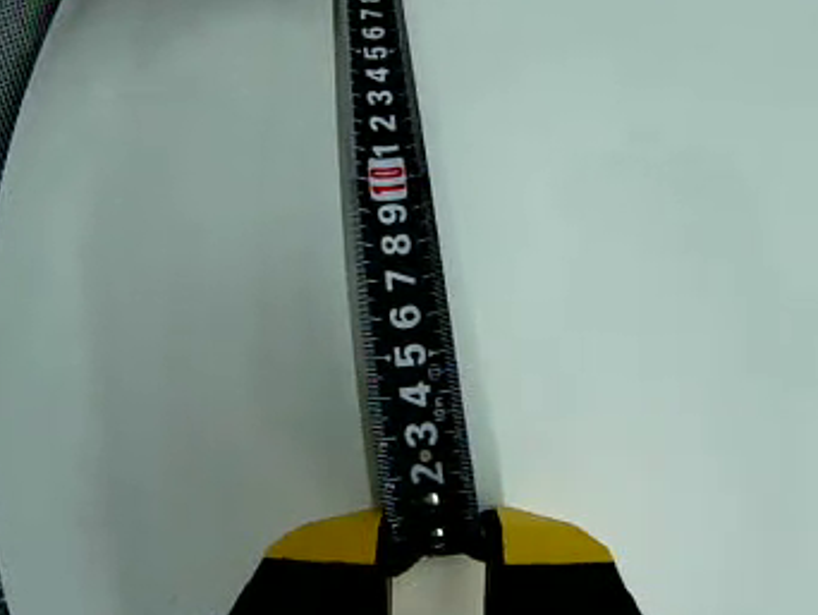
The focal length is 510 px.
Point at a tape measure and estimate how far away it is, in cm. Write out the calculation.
Position in the image: (405, 350)
Opposite edges: (349, 247), (437, 235)
Span in pixels = √((437 - 349)² + (247 - 235)²) = 89 px
True span ≈ 2.3 cm
Distance from the camera = focal length × true span / span in pixels = 510 × 2.3 / 89 = 13.2 cm
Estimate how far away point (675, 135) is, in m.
0.15
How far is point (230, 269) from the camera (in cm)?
14.6
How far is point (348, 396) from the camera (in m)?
0.14
